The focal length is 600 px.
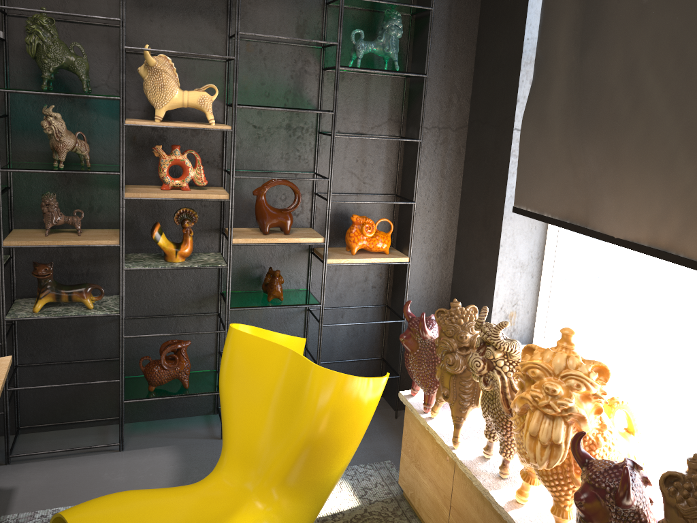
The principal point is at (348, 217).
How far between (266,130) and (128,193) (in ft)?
2.61

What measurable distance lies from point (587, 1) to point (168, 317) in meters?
2.51

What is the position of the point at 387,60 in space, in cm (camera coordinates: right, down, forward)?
(21, -85, 325)

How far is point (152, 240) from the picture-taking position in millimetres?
3105

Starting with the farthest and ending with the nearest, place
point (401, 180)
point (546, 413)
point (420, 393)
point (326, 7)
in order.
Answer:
1. point (401, 180)
2. point (326, 7)
3. point (420, 393)
4. point (546, 413)

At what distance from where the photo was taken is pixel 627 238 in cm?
229

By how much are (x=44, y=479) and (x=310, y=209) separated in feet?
5.94

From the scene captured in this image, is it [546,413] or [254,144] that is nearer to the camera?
[546,413]

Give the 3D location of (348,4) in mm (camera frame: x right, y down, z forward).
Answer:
(-2, -1114, 3143)

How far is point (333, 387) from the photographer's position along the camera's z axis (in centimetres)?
201

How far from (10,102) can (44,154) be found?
27 centimetres

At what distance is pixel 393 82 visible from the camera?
11.1 ft

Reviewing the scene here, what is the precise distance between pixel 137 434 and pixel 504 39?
2.78m

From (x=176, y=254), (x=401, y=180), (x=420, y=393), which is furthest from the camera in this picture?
(x=401, y=180)

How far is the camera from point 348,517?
261cm

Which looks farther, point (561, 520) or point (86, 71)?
point (86, 71)

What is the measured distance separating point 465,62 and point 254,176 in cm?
130

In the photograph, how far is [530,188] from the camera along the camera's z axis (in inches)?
112

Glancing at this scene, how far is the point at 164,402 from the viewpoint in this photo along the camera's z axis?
3.29m

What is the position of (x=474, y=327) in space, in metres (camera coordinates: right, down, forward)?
(0.47, 0.41, 2.24)

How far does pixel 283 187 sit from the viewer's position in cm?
328

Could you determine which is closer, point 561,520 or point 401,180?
point 561,520

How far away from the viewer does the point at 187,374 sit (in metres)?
3.09
